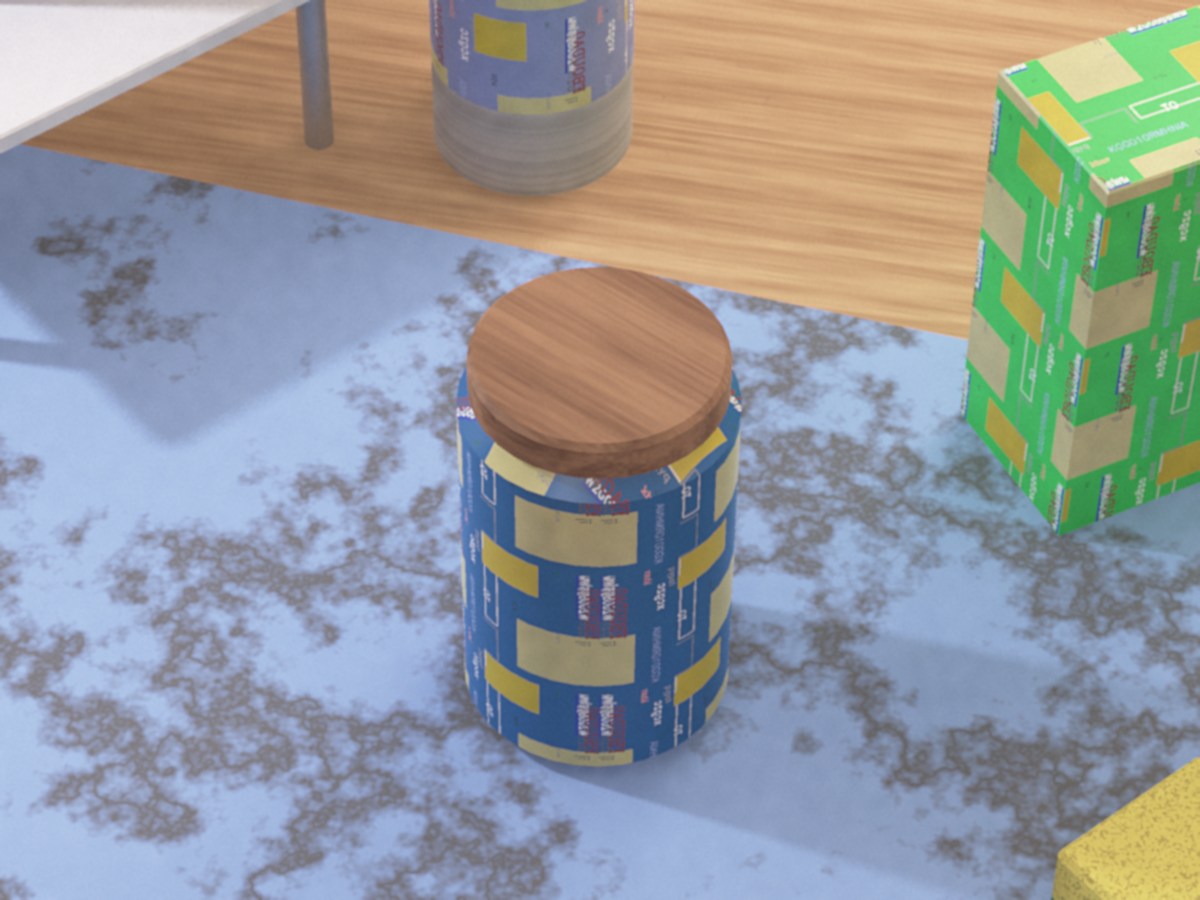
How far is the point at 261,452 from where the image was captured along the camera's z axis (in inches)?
49.16

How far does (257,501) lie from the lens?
1.232 meters

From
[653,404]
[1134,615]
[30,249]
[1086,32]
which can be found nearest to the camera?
[653,404]

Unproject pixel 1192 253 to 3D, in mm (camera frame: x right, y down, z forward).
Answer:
(190, -63, 1151)

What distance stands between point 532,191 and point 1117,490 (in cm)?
26.0

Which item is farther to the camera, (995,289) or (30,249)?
(30,249)

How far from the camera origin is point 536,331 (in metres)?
1.078

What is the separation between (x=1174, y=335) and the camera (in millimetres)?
1176

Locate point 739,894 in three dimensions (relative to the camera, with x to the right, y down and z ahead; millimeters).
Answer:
(44, 139, 1116)

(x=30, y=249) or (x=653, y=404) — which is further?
(x=30, y=249)

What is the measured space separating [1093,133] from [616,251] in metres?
0.245

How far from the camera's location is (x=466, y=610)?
1.138 m

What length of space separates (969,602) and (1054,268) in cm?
12.0

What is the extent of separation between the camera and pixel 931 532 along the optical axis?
1224 millimetres

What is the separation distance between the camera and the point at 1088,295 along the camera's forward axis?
114.5 cm

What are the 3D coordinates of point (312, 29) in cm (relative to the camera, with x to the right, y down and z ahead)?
(-10.6, -15.5, 131.8)

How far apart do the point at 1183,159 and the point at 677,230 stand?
260 mm

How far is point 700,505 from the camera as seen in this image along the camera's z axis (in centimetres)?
107.5

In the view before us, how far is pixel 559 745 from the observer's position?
1139 mm

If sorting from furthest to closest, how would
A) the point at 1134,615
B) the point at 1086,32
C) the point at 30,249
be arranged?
the point at 1086,32, the point at 30,249, the point at 1134,615

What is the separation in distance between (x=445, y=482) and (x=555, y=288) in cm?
16.5

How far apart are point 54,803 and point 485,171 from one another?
323mm

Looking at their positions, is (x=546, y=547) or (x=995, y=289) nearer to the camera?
(x=546, y=547)
